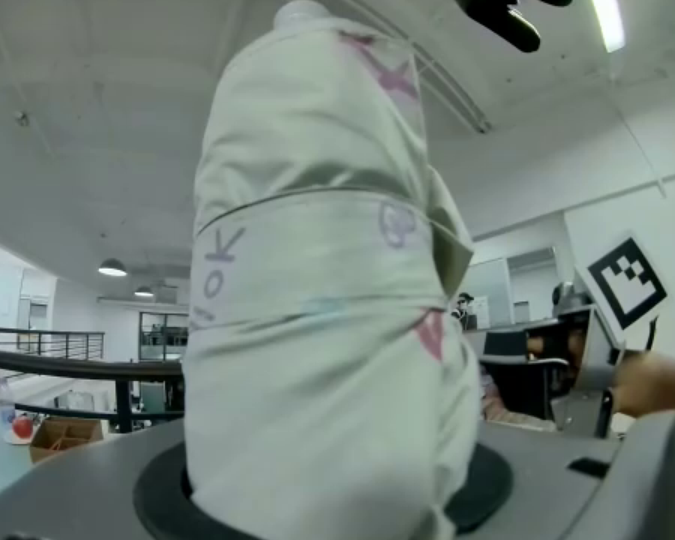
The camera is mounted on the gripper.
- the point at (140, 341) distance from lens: 5.2m
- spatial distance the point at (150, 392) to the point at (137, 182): 6.5m
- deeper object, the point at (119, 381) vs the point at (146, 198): The point at (146, 198)
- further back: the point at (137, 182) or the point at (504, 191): The point at (137, 182)
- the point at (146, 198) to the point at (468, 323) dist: 5.4m
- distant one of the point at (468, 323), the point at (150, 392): The point at (150, 392)
